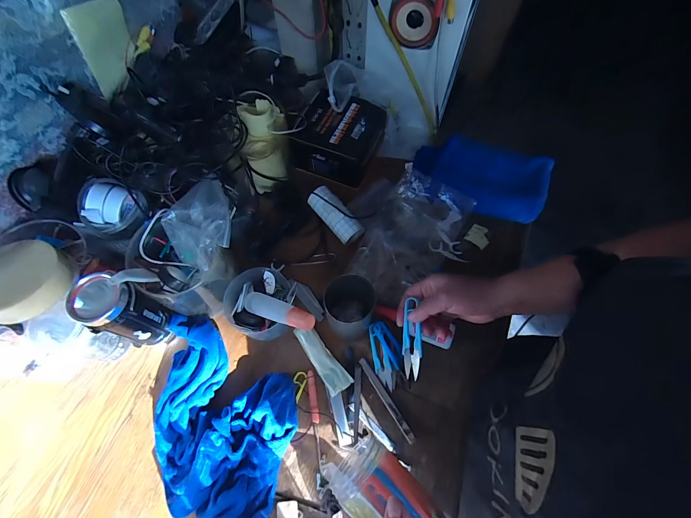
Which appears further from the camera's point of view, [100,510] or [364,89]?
[364,89]

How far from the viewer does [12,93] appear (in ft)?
1.346

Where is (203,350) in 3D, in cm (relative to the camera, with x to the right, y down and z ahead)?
(-20.0, 12.7, 46.4)

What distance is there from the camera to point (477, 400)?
0.397 metres

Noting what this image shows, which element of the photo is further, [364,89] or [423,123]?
[423,123]

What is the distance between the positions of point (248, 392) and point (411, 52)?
1.889 ft

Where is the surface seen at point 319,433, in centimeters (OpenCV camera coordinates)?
(-3.6, 23.7, 45.5)

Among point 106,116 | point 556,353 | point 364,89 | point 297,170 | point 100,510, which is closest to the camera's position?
point 556,353

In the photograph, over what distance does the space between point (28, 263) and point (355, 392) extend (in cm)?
44.1

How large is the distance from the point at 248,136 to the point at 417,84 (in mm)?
303

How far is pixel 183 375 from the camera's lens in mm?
449

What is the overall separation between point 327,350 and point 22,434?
428 mm

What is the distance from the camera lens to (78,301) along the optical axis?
36.9 cm

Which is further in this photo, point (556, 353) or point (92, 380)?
point (92, 380)

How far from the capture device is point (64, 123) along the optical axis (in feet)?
1.547

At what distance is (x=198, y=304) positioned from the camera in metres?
0.480

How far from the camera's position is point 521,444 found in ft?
0.768

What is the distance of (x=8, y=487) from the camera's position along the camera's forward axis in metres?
0.422

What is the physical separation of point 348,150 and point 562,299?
37.3 centimetres

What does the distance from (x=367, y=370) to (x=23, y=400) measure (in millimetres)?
487

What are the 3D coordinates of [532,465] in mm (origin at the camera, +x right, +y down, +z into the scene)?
(119, 132, 216)

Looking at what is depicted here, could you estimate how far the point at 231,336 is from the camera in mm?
509

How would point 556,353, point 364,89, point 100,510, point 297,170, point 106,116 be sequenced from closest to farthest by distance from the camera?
point 556,353
point 100,510
point 106,116
point 364,89
point 297,170
